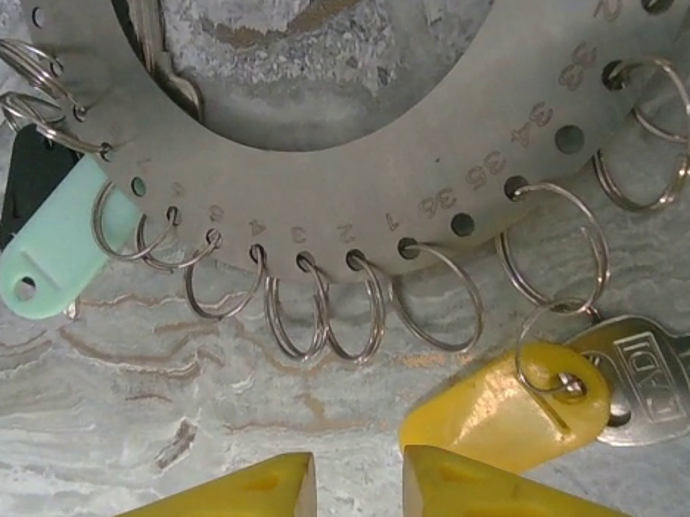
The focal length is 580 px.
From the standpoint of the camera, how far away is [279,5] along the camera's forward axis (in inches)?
4.43

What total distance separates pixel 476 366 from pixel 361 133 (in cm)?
5.2

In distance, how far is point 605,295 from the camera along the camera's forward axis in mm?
101

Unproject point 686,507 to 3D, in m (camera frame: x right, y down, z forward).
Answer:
(0.064, 0.046, 0.105)

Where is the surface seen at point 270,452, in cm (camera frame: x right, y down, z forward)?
(-1.9, 5.0, 14.9)

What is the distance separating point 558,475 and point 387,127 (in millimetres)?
77

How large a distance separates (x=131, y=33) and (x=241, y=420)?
9.7 cm

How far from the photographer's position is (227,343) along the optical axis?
0.14 m

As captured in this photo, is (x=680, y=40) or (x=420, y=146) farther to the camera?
(x=420, y=146)

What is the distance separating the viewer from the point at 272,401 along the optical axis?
143 millimetres

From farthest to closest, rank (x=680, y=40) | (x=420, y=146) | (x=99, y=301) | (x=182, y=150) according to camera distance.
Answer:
(x=99, y=301) → (x=182, y=150) → (x=420, y=146) → (x=680, y=40)

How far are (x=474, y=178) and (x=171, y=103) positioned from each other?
0.07 metres

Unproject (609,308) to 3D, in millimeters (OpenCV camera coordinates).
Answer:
(47, 9, 101)

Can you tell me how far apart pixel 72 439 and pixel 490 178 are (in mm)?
160

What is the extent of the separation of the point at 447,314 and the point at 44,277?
95 mm

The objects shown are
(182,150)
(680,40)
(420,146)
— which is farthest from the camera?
(182,150)

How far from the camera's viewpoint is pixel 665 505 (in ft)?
0.35

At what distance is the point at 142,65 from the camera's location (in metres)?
0.13

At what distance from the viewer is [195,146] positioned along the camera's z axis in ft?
0.42

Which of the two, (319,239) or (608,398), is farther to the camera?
(319,239)

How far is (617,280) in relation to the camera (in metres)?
0.10

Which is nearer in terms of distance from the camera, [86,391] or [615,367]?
[615,367]

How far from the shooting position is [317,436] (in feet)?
0.46
